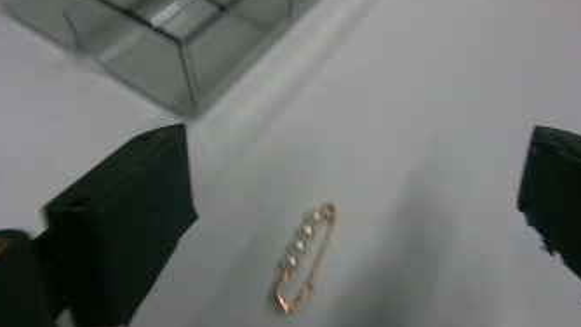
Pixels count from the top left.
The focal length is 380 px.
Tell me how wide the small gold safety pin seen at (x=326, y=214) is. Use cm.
1.0 centimetres
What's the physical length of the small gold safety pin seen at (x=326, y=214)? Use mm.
37 millimetres
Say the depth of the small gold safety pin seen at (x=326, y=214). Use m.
0.134 metres
